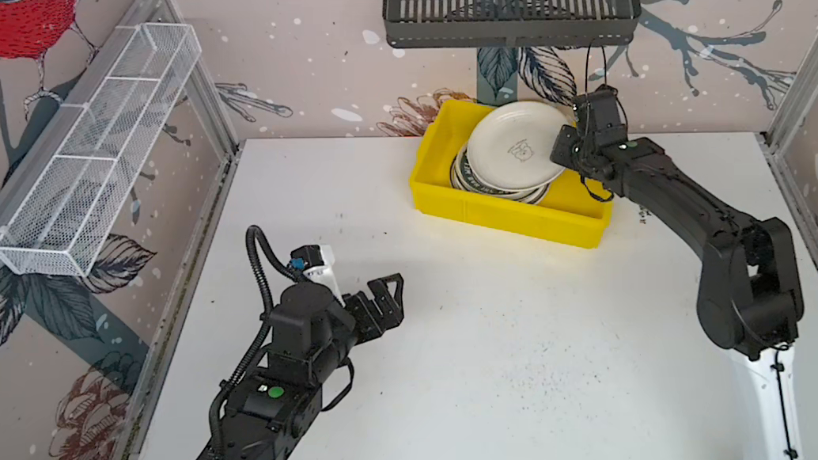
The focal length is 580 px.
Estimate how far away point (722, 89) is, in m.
1.210
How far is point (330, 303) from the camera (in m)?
0.641
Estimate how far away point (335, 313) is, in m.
0.639
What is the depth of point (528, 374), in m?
0.909
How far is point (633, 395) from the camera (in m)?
0.887
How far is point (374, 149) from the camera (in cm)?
127.0
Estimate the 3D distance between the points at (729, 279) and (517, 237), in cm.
51.1
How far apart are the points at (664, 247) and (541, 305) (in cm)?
27.3
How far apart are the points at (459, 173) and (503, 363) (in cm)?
37.5
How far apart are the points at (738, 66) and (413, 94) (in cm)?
66.8
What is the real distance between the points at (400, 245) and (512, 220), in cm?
21.6
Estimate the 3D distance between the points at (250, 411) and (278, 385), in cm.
3.9
